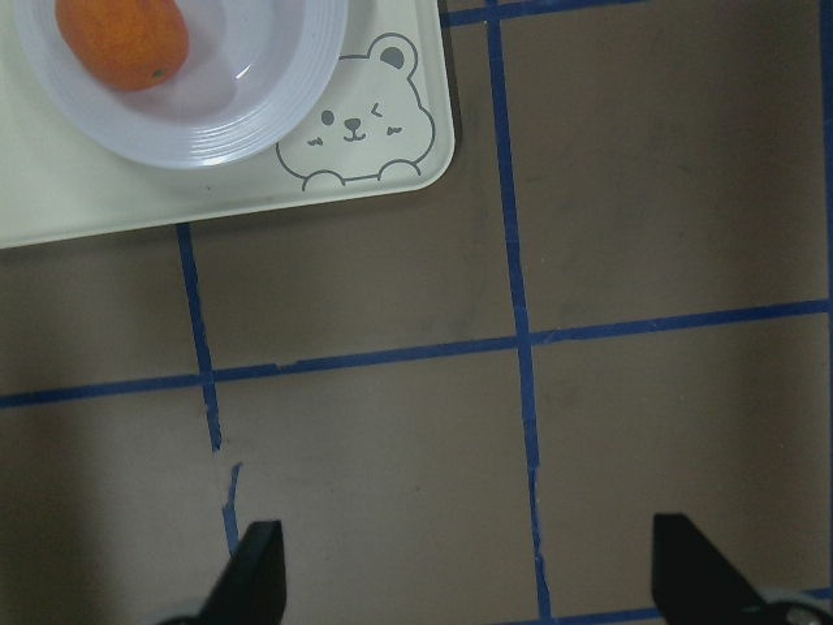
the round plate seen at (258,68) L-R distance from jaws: Left: 5.0 inches
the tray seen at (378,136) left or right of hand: Left
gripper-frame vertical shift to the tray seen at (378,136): Up: 6.0 inches
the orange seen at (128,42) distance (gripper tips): 14.6 inches
